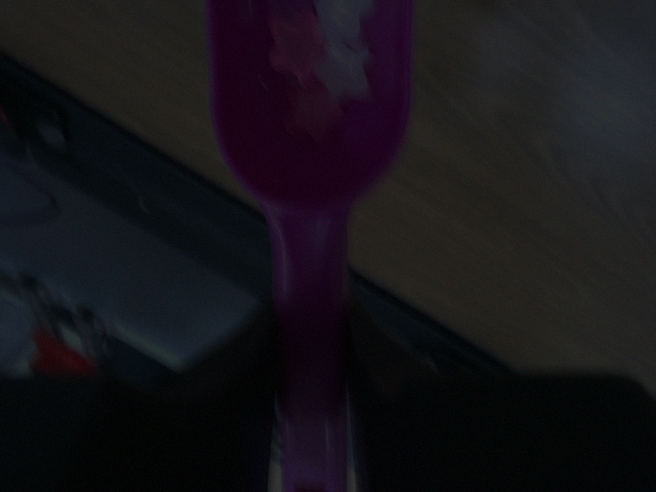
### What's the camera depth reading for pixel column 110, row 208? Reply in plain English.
In camera coordinates, pixel column 110, row 208 has a depth of 44.8cm.

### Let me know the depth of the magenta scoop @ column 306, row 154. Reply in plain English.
As far as I can tell, the magenta scoop @ column 306, row 154 is 11.7cm from the camera.

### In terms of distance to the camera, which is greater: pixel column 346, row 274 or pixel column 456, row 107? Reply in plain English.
Between pixel column 346, row 274 and pixel column 456, row 107, the one lying at greater depth is pixel column 456, row 107.

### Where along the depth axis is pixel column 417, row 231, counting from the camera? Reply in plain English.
The distance between the lens and pixel column 417, row 231 is 30.3cm.

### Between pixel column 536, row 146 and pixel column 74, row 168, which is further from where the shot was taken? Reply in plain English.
Of pixel column 74, row 168 and pixel column 536, row 146, the one farther from the camera is pixel column 74, row 168.

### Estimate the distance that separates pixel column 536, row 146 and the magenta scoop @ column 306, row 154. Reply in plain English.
Between pixel column 536, row 146 and the magenta scoop @ column 306, row 154, the distance is 16.5cm.

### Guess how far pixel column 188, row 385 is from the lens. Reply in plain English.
The distance from the camera to pixel column 188, row 385 is 7.0cm.

